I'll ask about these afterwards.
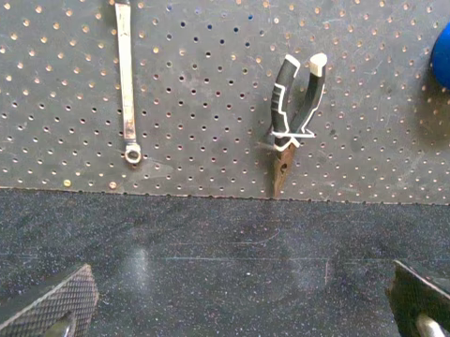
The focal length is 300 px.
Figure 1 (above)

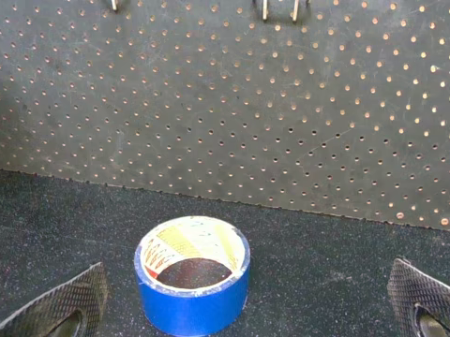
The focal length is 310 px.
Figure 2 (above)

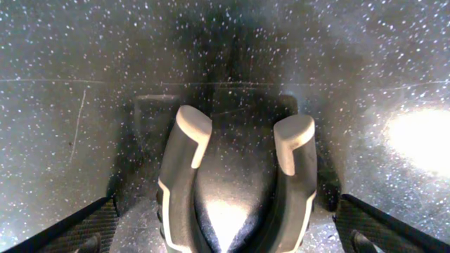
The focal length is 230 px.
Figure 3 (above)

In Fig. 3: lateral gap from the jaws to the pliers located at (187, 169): left 10 mm
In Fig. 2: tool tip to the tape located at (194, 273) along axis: 128 mm
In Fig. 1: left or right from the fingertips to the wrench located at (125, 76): left
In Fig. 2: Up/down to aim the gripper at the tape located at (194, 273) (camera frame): down
